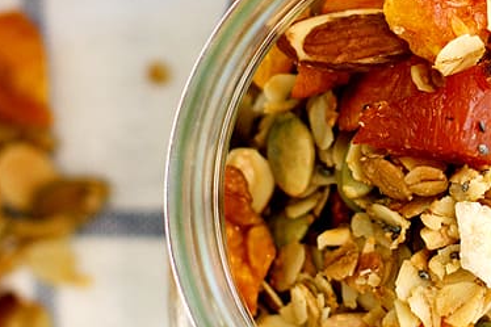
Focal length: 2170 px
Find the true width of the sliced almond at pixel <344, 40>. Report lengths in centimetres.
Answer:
0.9 cm.
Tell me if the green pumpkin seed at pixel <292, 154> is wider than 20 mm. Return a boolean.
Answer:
False
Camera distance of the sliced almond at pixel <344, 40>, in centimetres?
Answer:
32.3 cm.
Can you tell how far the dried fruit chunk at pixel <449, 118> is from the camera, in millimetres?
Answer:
315 mm.
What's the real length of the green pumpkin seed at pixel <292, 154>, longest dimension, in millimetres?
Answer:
13 mm.
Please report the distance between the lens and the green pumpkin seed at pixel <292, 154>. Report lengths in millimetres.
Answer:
328 mm.
